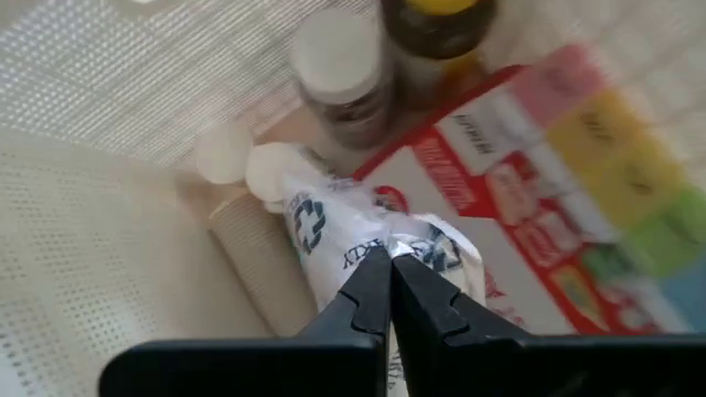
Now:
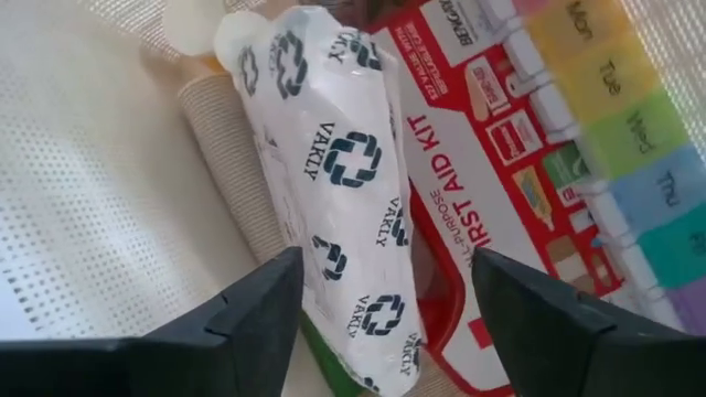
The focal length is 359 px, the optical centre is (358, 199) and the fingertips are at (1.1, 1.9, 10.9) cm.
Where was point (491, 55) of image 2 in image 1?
[512, 161]
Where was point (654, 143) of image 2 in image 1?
[696, 239]
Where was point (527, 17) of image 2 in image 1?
[544, 130]
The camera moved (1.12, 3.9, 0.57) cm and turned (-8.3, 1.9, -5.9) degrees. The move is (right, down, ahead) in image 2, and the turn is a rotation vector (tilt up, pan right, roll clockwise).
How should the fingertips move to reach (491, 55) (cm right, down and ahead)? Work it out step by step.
Same point in image 1: (512, 161)
Lens distortion: small
Corrected for the turn = (512, 161) rotated by (8.3, -1.9, 5.9) degrees = (507, 124)
Parallax in y = 124 - 55 = 69 px
Pixels from centre = 124 - 199 = -75 px
Depth = (focal length * move down - pixels from centre * move ahead) / parallax = (359 * 3.9 - (-75) * 0.57) / 69 = (1400.1 - (-42.75)) / 69 = 1442.85 / 69 = 20.9 cm
Right of the camera = (x - centre x) * depth / focal length = (491 - 358) * 20.9 / 359 = 7.7 cm
Down from the camera = (y - centre y) * depth / focal length = (55 - 199) * 20.9 / 359 = -8.4 cm
Offset = (right, down, depth) - fingertips = (7.7, -8.4, 20.9) - (1.1, 1.9, 10.9) = (6.6, -10.3, 10.0) cm
If I closed now, would that point be between the fingertips? no
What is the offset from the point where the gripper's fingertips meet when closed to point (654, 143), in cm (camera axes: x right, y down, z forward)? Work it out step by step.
Same point in image 1: (696, 239)
Lens distortion: small
Corrected for the turn = (696, 239) rotated by (8.3, -1.9, 5.9) degrees = (667, 219)
Parallax in y = 219 - 143 = 76 px
Pixels from centre = 219 - 199 = 20 px
Depth = (focal length * move down - pixels from centre * move ahead) / parallax = (359 * 3.9 - 20 * 0.57) / 76 = (1400.1 - 11.4) / 76 = 1388.7 / 76 = 18.3 cm
Right of the camera ~ 15.3 cm
Down from the camera ~ -2.9 cm
Offset = (right, down, depth) - fingertips = (15.3, -2.9, 18.3) - (1.1, 1.9, 10.9) = (14.2, -4.8, 7.4) cm
If I closed now, would that point be between the fingertips? no
